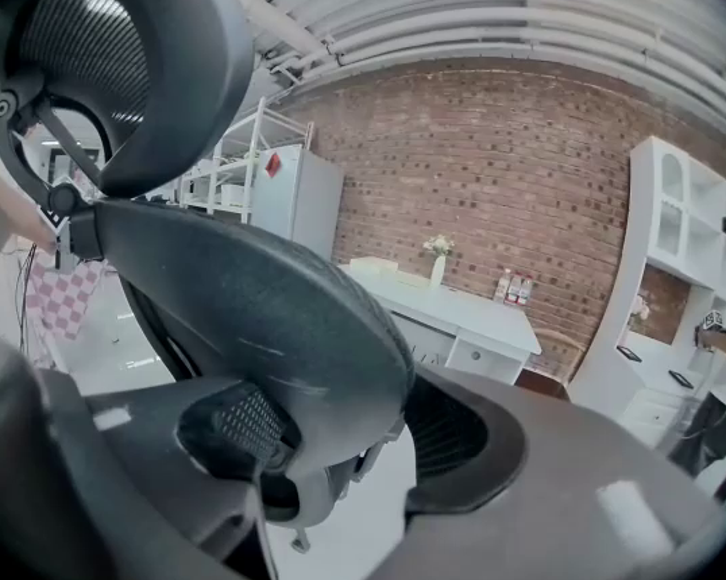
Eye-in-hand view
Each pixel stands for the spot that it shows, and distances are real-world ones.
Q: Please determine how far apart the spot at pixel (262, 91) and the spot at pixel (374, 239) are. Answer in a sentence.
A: It's about 2.50 m.
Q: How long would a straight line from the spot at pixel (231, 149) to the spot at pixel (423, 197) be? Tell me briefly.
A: Roughly 2.70 m in a straight line.
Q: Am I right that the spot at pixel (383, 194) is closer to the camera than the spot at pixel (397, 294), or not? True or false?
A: False
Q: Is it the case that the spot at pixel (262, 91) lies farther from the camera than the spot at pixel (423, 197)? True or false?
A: True
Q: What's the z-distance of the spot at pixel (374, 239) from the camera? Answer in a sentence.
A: Its depth is about 1.67 m.
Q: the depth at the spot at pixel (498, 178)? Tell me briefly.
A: Maybe 1.10 m.
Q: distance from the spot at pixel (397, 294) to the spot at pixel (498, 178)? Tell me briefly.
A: Around 1.03 m.
